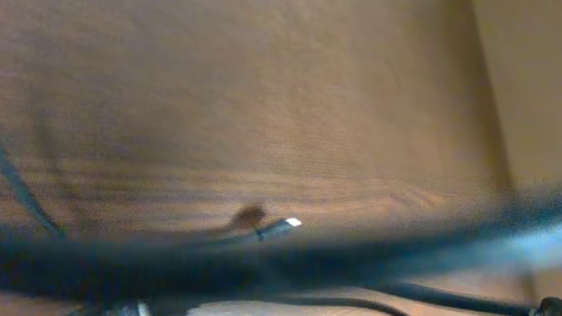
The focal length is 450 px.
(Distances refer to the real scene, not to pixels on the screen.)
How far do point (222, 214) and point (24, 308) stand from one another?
0.102m

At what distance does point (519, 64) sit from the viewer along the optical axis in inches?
29.26

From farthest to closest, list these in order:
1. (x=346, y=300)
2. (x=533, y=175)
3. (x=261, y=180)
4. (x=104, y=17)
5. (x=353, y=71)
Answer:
(x=533, y=175) > (x=353, y=71) > (x=346, y=300) > (x=261, y=180) > (x=104, y=17)

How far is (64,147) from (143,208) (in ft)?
0.143

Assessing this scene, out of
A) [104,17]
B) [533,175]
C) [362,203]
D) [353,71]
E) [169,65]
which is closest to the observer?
[104,17]

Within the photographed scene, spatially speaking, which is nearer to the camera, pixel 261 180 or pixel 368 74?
pixel 261 180

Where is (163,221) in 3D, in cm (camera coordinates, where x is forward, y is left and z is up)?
(23.1, 5.7, -3.1)

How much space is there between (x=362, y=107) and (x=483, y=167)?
1.070 feet

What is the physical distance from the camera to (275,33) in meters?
0.331

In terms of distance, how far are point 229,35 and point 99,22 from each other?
0.086m

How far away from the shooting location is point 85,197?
0.679 feet

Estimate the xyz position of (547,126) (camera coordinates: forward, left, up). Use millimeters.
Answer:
(708, -452, 53)

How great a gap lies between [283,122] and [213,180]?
0.079m

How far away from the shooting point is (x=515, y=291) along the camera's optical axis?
62.1cm

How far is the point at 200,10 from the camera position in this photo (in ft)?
0.925

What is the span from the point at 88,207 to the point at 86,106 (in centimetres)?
4.6

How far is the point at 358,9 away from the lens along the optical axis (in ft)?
1.447

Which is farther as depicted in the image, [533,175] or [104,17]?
[533,175]

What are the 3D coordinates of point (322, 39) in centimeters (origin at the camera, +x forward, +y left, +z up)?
(37.9, -3.6, 10.0)

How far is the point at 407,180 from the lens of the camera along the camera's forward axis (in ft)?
1.430

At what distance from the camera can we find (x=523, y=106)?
73.5 cm

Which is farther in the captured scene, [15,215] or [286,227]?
[286,227]

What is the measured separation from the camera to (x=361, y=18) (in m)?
0.441
